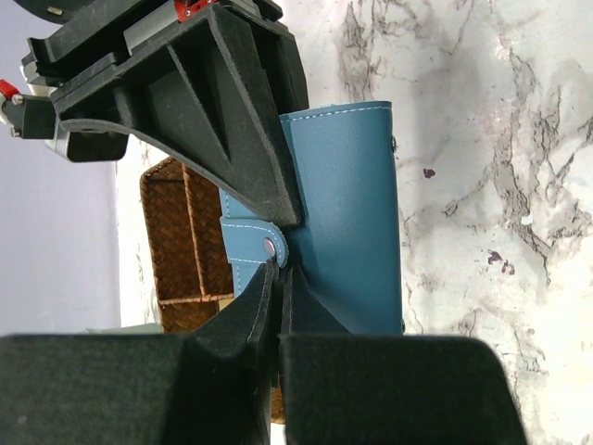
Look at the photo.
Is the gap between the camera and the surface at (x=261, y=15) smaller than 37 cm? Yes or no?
Yes.
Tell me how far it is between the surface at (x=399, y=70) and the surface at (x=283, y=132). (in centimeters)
Close to 20 cm.
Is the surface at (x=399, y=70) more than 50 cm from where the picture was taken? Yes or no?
No.
